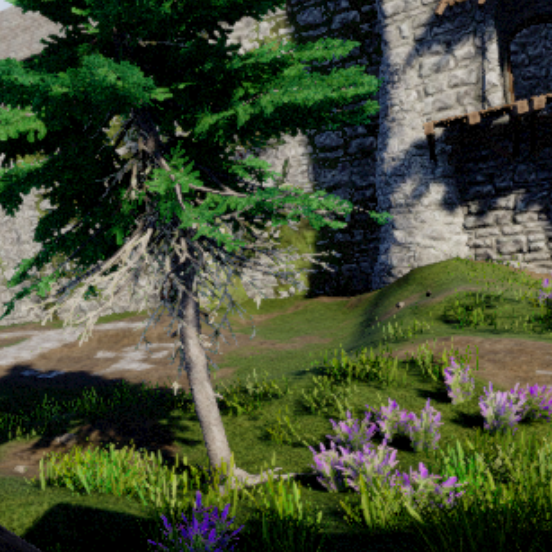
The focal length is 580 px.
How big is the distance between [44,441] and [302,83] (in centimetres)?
742

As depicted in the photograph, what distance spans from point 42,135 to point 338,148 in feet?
66.8

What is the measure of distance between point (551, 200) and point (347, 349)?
10357 millimetres

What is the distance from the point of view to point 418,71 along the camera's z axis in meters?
22.0

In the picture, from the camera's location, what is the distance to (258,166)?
368 inches

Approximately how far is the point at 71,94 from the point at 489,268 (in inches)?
691

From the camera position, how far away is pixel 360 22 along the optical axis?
25.2 m

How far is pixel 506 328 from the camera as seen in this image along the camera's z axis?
12733 millimetres

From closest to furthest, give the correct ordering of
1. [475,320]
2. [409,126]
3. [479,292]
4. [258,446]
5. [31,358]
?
[258,446] < [475,320] < [479,292] < [31,358] < [409,126]

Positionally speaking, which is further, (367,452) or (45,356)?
(45,356)

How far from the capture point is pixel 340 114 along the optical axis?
7386 mm

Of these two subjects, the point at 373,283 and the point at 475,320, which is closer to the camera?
the point at 475,320

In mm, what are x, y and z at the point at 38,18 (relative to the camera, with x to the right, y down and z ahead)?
(-11774, -12513, 28306)

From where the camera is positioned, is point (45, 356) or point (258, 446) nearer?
point (258, 446)

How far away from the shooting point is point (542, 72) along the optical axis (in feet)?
93.1

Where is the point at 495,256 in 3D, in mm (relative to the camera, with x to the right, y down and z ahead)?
(7600, -550, 21861)

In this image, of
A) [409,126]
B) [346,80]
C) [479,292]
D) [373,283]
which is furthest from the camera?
[373,283]

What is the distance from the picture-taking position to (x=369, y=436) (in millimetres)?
8039

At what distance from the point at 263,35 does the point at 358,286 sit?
11.7m

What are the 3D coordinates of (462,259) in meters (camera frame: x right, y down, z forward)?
(6.32, -0.42, 21.19)

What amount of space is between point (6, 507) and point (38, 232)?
4009mm

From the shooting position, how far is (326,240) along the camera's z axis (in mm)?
26522

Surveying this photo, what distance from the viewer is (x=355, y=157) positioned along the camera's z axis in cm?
2582
